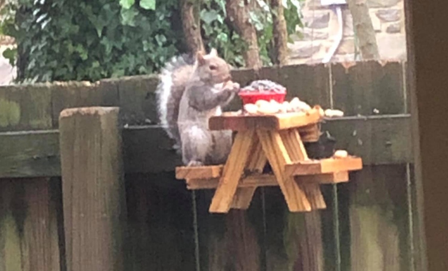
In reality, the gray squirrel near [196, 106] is 14 centimeters wide.
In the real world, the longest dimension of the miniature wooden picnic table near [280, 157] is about 32 centimeters.
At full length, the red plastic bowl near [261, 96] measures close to 8 centimeters.
